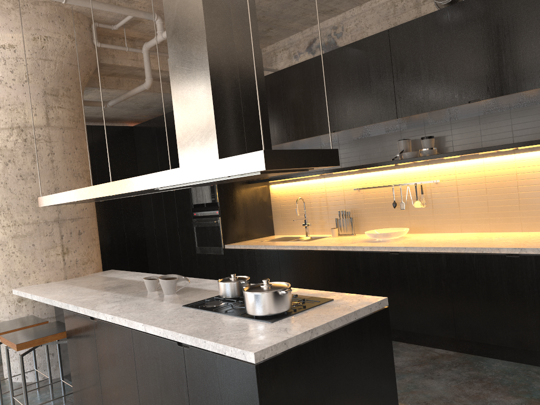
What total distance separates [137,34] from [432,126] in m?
3.62

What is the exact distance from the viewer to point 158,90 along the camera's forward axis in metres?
6.51

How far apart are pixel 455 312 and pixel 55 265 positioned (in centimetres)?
385

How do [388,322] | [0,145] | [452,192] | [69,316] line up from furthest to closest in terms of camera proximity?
[452,192] > [0,145] > [69,316] > [388,322]

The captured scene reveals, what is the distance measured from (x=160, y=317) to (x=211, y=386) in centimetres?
68

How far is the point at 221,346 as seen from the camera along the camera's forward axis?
2.08 m

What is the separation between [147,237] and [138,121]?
2130mm

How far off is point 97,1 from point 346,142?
10.9 feet

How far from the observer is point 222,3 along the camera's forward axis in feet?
8.30

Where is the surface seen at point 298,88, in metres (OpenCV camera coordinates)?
(0.32, -1.28, 5.28)

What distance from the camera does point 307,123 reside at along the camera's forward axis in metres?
5.23

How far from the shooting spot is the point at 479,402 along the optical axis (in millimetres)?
3252

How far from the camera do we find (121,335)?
111 inches

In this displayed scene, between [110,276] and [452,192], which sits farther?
[452,192]

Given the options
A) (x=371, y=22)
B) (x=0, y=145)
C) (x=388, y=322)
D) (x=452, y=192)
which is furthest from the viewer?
(x=371, y=22)

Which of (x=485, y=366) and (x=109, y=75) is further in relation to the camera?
(x=109, y=75)

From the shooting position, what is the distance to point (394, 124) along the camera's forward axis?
4808 mm

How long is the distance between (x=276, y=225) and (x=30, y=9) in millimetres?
4254

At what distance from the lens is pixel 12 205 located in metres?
4.58

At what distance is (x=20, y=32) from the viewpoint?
4.39 meters

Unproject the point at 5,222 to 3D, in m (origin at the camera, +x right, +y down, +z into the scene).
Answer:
(-2.60, 0.20, 4.59)

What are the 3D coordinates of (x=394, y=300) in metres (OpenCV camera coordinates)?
(1.23, 0.97, 4.61)
